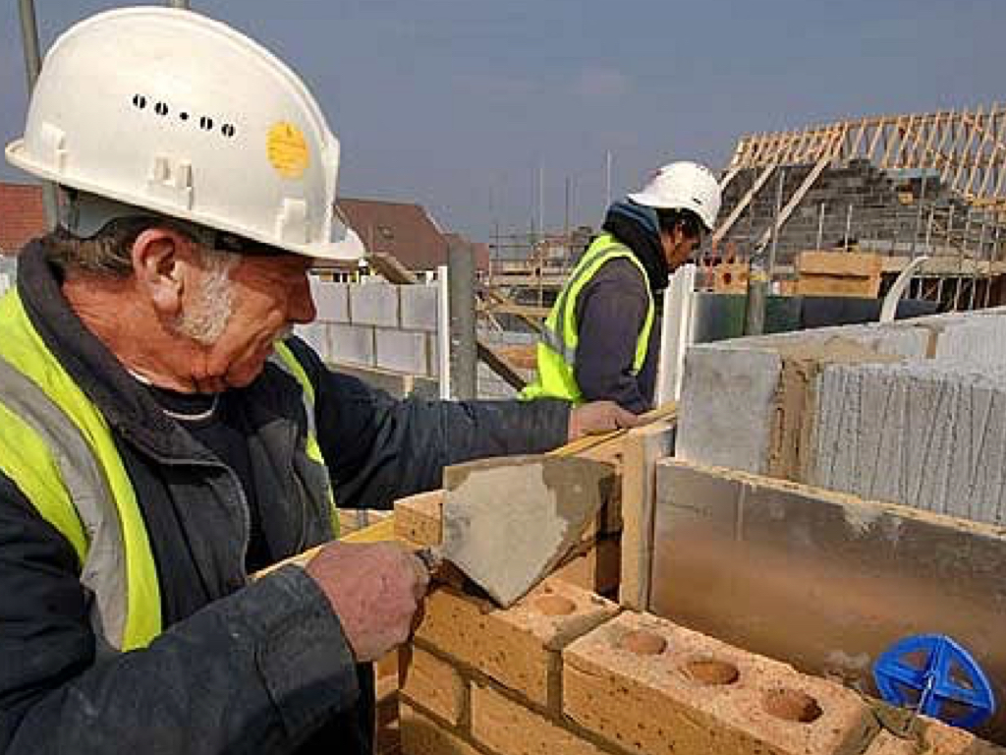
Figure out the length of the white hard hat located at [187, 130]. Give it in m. 0.281
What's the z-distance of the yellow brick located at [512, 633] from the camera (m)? 0.797
